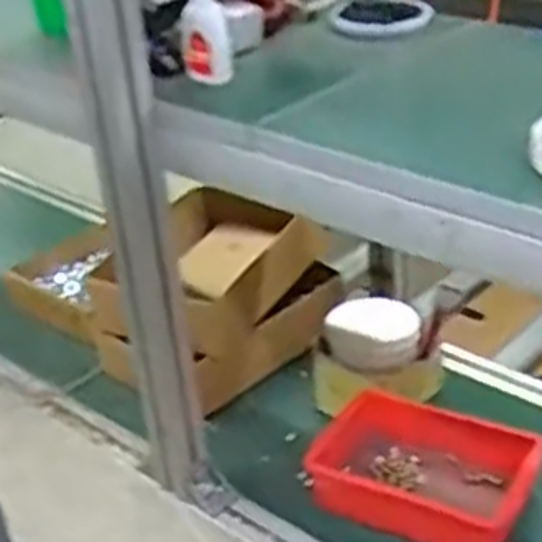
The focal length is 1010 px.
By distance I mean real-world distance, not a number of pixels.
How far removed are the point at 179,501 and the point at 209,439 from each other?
0.074m

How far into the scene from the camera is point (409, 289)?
1.219 m

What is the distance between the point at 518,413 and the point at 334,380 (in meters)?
0.219

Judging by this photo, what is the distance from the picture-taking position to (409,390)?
108.6 centimetres

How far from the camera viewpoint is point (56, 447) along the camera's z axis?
3.608 ft

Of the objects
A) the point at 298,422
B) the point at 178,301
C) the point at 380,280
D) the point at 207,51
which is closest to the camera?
the point at 207,51

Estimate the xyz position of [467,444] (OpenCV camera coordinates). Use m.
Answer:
(0.204, 0.180, 1.036)

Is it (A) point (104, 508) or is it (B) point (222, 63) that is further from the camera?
(A) point (104, 508)

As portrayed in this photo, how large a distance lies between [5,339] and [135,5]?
2.140ft

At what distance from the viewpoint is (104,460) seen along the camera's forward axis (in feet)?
3.522

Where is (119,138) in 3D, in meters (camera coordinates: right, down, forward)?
(-0.126, -0.109, 0.855)

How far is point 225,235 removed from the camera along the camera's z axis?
4.355 ft

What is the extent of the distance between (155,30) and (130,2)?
42mm

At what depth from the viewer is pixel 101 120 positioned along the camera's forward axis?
0.831 metres

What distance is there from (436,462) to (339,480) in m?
0.109

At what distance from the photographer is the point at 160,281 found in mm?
921

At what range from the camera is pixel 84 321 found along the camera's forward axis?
118.4cm

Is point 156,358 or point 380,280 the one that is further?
point 380,280

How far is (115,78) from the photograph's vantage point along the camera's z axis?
0.827m

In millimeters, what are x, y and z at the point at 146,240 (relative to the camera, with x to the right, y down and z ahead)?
(-109, -26, 900)

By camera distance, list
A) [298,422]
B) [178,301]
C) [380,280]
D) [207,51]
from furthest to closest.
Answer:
[380,280], [298,422], [178,301], [207,51]

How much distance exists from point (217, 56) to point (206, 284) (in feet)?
1.504

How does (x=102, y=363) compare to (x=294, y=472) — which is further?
(x=102, y=363)
